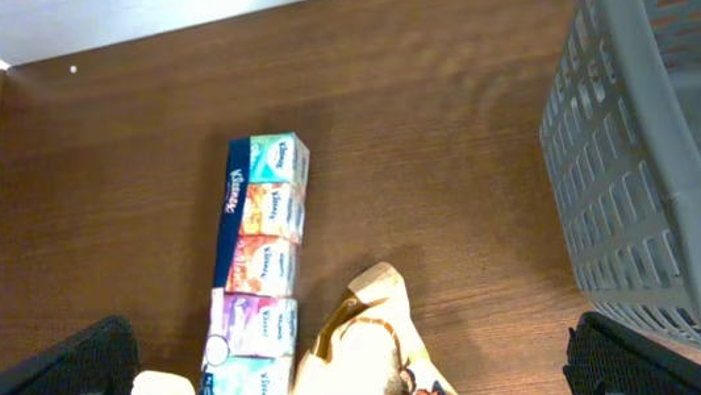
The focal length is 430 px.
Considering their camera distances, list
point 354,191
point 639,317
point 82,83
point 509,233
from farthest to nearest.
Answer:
point 82,83 → point 354,191 → point 509,233 → point 639,317

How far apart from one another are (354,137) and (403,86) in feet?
0.28

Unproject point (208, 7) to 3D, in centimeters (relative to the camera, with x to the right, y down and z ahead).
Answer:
(-18.3, -24.6, 55.0)

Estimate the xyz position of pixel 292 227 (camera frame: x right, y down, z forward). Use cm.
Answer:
(-5.7, 2.9, 42.9)

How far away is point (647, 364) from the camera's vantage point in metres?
0.07

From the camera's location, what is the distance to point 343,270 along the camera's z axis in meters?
0.45

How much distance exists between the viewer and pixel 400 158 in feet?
1.55

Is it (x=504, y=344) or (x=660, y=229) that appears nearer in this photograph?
(x=660, y=229)

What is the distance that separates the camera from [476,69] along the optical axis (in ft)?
1.60

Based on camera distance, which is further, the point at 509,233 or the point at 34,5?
the point at 34,5

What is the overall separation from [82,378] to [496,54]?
19.89 inches

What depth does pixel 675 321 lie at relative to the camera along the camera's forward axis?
0.21 metres

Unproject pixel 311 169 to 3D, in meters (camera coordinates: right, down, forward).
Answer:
(-0.044, -0.032, 0.489)

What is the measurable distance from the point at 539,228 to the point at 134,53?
55.7cm

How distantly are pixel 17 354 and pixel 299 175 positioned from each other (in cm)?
37.9

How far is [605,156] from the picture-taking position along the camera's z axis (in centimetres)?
24.5

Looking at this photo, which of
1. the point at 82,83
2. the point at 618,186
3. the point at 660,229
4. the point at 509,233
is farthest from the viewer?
the point at 82,83

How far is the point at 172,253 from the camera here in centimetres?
49.0

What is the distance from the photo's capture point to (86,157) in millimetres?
549

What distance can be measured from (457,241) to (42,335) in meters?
0.47

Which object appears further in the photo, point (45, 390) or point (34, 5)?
point (34, 5)

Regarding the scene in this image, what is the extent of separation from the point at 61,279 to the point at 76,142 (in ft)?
0.57

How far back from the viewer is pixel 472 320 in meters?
0.41
